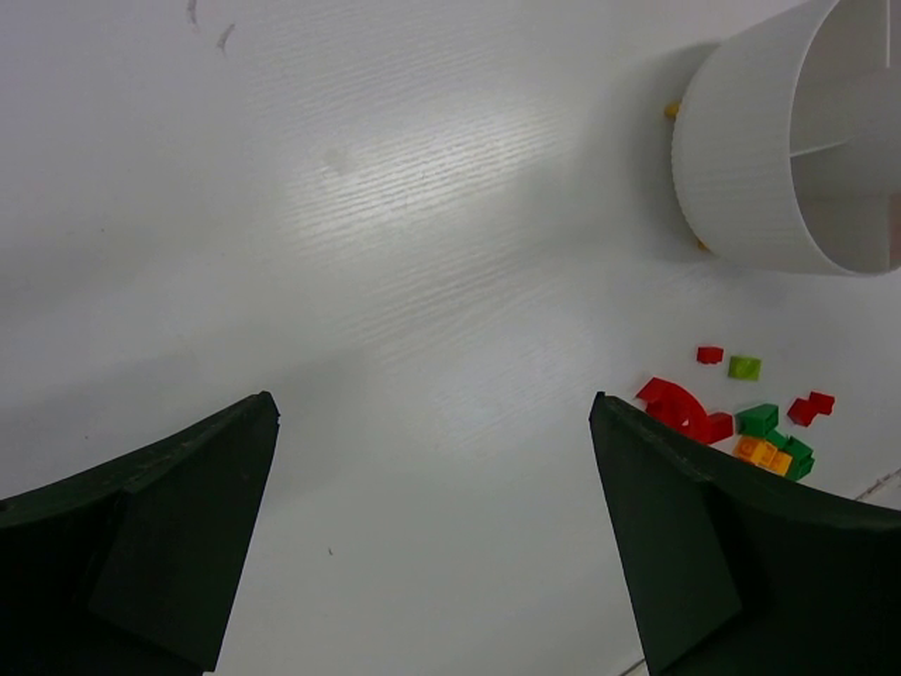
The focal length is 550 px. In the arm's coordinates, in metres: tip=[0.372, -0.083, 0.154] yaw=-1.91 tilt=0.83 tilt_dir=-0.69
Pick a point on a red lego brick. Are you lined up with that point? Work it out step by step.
Red lego brick: pixel (708, 355)
Spot straight below the gripper: (340, 346)
Gap right in the picture ≈ 0.251 m
Gap up in the picture ≈ -0.018 m
Picture right, in the arm's axes = (cos(yaw), sin(yaw)) = (cos(-1.91), sin(-1.91)) = (-0.333, -0.943)
Picture up, in the arm's axes = (-sin(yaw), cos(yaw)) = (0.943, -0.333)
Move = gap right * picture right + gap up * picture up = 0.251 * (-0.333, -0.943) + (-0.018) * (0.943, -0.333) = (-0.101, -0.231) m
Goal = tip + move = (0.372, -0.083) + (-0.101, -0.231) = (0.271, -0.314) m
Length of the move = sqrt((-0.101)^2 + (-0.231)^2) = 0.252 m
Lined up (within 0.02 m)? 0.252 >= 0.02, so no
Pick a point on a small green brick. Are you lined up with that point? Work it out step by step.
Small green brick: pixel (758, 421)
Spot straight below the gripper: (340, 346)
Gap right in the picture ≈ 0.296 m
Gap up in the picture ≈ -0.069 m
Picture right, in the arm's axes = (cos(yaw), sin(yaw)) = (cos(-1.91), sin(-1.91)) = (-0.333, -0.943)
Picture up, in the arm's axes = (-sin(yaw), cos(yaw)) = (0.943, -0.333)
Move = gap right * picture right + gap up * picture up = 0.296 * (-0.333, -0.943) + (-0.069) * (0.943, -0.333) = (-0.164, -0.256) m
Goal = tip + move = (0.372, -0.083) + (-0.164, -0.256) = (0.208, -0.339) m
Length of the move = sqrt((-0.164)^2 + (-0.256)^2) = 0.304 m
Lined up (within 0.02 m)? 0.304 >= 0.02, so no
